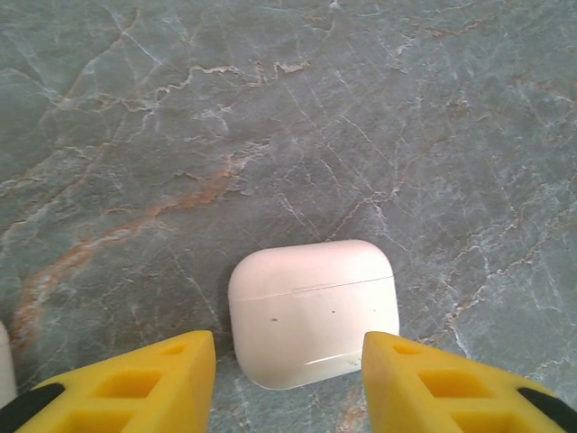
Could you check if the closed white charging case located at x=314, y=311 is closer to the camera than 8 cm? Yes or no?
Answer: No
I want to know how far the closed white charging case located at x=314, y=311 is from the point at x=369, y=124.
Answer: 0.089 m
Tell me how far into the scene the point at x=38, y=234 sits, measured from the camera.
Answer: 0.106 m
